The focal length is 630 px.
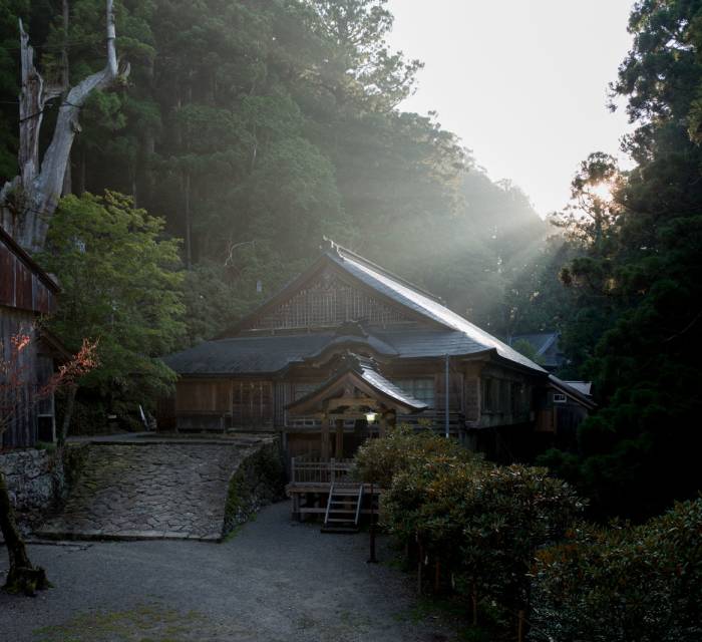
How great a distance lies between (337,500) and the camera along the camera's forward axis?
16859mm

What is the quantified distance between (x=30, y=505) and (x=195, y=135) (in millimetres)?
26581

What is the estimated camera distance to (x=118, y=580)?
35.1 ft

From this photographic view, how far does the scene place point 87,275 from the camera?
17297 mm

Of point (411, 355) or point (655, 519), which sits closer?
point (655, 519)

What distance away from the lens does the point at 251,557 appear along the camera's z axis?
12.5 m

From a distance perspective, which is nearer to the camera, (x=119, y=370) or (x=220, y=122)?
(x=119, y=370)

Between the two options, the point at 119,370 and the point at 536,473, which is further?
the point at 119,370

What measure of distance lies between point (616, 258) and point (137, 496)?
18094 millimetres

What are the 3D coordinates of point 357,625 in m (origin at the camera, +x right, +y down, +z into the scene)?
(0.09, 4.23, 8.72)

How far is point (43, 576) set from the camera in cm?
1007

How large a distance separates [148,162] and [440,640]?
3329 centimetres

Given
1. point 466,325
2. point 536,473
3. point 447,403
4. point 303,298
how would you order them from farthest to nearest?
point 466,325 > point 303,298 > point 447,403 > point 536,473

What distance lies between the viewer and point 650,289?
14172mm

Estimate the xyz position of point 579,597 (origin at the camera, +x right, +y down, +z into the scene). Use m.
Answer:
(1.98, 2.40, 5.45)

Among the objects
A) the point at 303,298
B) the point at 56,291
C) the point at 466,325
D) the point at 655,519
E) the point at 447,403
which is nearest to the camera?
the point at 655,519

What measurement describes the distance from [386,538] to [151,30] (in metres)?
34.2

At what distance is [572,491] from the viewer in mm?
7988

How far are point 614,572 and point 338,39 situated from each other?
162ft

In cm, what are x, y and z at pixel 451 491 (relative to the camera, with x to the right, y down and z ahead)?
(144, 242, 895)

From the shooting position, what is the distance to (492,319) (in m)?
52.6

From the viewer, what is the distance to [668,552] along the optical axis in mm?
5117

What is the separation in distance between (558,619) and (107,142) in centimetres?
3308
